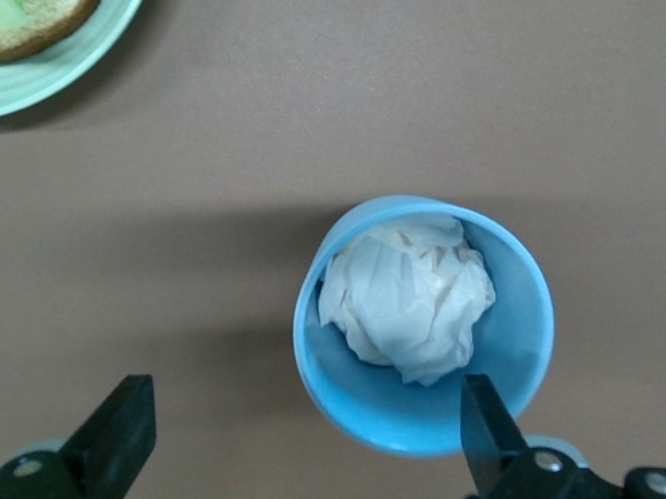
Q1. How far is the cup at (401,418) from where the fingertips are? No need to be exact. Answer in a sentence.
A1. The distance from the fingertips to the cup at (401,418) is 4 cm.

